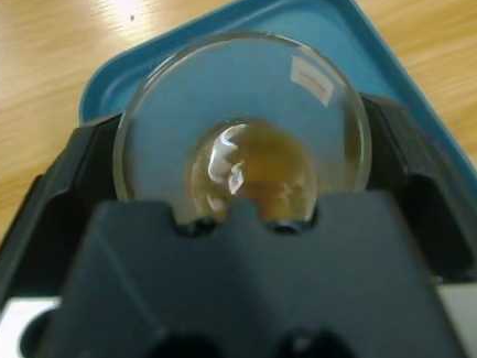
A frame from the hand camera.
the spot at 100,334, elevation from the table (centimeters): 13
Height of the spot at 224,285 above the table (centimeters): 12
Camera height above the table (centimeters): 17
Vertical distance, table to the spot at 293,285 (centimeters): 12
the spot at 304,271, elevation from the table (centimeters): 12
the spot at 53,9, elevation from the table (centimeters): 0
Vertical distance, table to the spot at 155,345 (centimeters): 13
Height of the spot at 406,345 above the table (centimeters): 13
